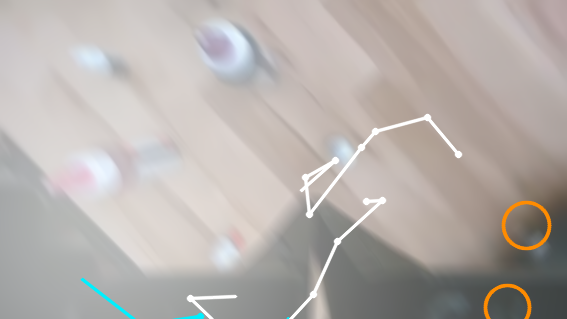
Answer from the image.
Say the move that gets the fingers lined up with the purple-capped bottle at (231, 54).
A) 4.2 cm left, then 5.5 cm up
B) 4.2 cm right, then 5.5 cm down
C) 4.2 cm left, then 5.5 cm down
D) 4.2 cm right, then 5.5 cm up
A)
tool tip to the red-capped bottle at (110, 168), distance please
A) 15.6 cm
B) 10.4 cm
A)
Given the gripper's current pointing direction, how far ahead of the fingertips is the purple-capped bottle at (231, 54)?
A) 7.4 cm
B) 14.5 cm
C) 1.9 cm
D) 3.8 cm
A)
